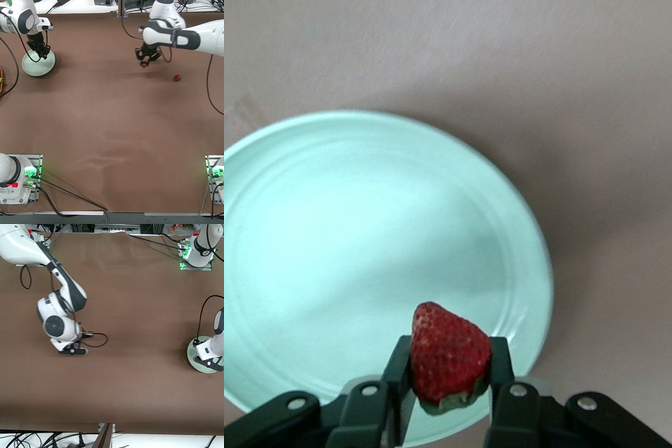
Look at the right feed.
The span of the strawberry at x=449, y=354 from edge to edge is 2.8cm.
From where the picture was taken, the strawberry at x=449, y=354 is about 13.3cm away.
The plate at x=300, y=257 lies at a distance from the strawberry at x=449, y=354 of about 12.7cm.
